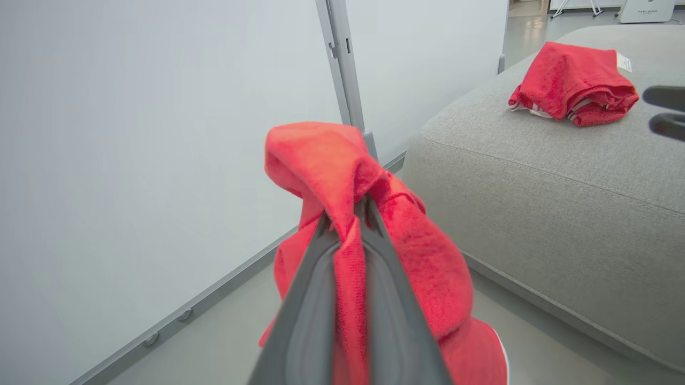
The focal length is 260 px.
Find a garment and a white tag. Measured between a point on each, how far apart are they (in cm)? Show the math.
Garment: at (574, 87), depth: about 34.6 cm
White tag: at (622, 60), depth: about 35.5 cm
Difference in the image plane: about 9.9 cm
Depth difference = 35.5 - 34.6 = 0.9 cm
Straight-line distance = sqrt(difference in the image plane^2 + depth difference^2) = sqrt(9.9^2 + 0.9^2) = 9.9 cm
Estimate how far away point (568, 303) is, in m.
0.382
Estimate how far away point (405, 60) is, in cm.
77.0
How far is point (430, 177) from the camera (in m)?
0.489
